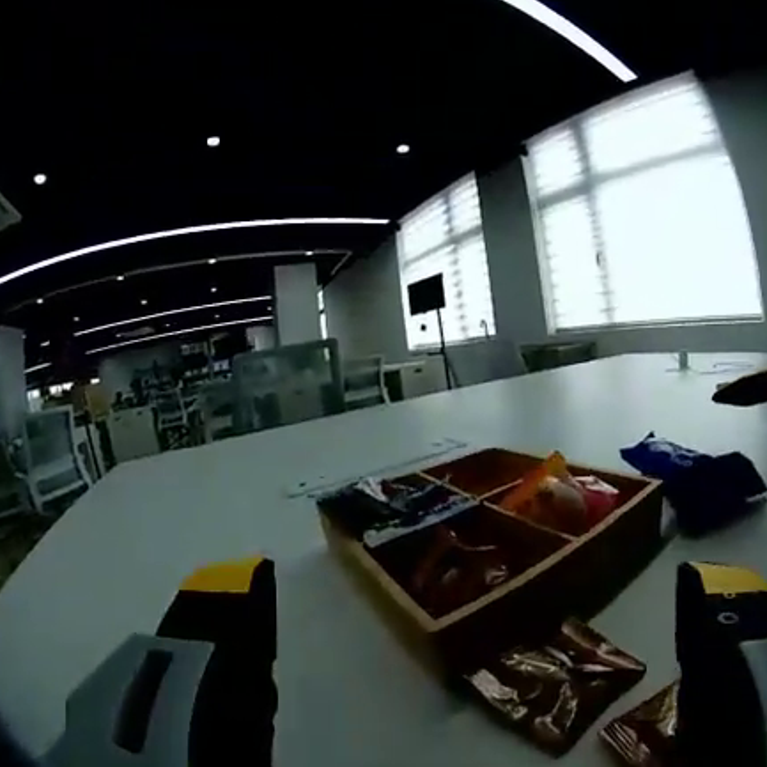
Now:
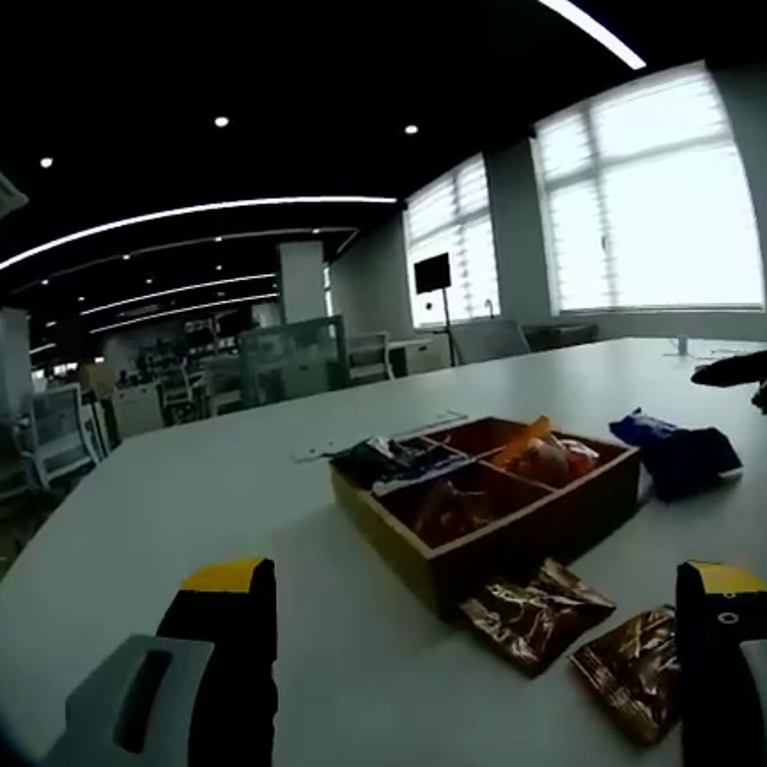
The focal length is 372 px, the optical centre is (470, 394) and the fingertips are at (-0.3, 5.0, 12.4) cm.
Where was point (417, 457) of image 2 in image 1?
[414, 499]
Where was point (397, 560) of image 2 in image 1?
[397, 625]
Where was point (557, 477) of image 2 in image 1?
[575, 522]
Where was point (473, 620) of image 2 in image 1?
[486, 696]
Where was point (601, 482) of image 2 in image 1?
[623, 523]
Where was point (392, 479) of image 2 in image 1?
[386, 526]
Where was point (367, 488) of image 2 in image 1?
[358, 538]
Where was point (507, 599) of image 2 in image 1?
[524, 672]
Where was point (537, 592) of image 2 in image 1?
[558, 660]
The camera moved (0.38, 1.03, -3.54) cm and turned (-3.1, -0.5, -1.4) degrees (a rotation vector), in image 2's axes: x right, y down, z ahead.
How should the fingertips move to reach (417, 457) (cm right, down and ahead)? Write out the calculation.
In image 1: (414, 499)
Lens distortion: too large to triangulate
Depth ≈ 30.6 cm
Right of the camera ≈ -4.5 cm
Down from the camera ≈ 5.3 cm
From the fingertips = (right, down, depth) − fingertips = (-4.5, 5.3, 30.6) − (-0.3, 5.0, 12.4) = (-4.2, 0.3, 18.2) cm
Between the fingers? no
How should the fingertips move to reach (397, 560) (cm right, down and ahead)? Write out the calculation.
In image 1: (397, 625)
Lens distortion: too large to triangulate
Depth ≈ 22.2 cm
Right of the camera ≈ -4.8 cm
Down from the camera ≈ 10.8 cm
From the fingertips = (right, down, depth) − fingertips = (-4.8, 10.8, 22.2) − (-0.3, 5.0, 12.4) = (-4.5, 5.8, 9.8) cm
Between the fingers? no
